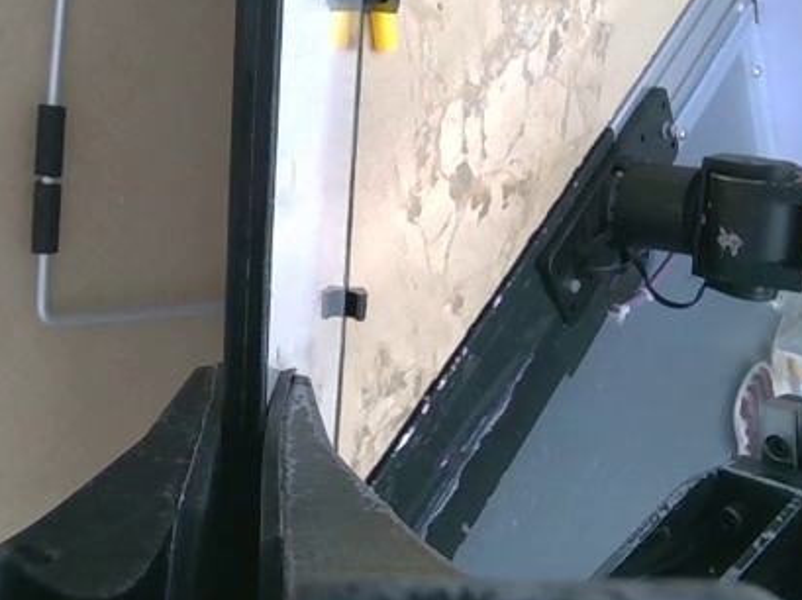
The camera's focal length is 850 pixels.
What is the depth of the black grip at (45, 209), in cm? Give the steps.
Actual span ~ 2.7 cm
Endpoints: (44, 254), (47, 183)
Span in the image = sqrt((47 - 44)**2 + (254 - 183)**2) = 71 px
Depth = focal length * actual span / span in the image = 850 * 2.7 / 71 = 32.3 cm
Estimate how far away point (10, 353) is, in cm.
31.8
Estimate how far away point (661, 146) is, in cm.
67.2
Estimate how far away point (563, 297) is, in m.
0.599
